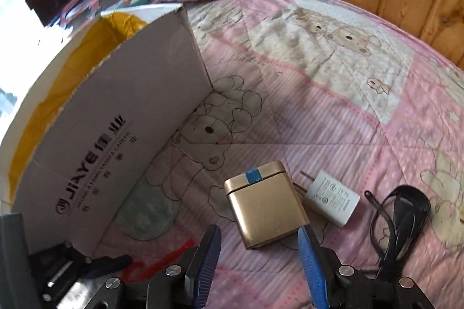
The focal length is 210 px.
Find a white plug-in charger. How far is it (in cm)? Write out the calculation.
Pixel: (332, 197)
Opposite edges: (320, 215), (342, 183)
Size in pixels = sqrt((342 - 320)^2 + (215 - 183)^2) = 39 px
Real size ≈ 3.2 cm
Depth = focal length * real size / size in pixels = 210 * 3.2 / 39 = 17.2 cm
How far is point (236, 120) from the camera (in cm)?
22.2
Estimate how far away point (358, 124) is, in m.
0.208
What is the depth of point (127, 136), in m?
0.164
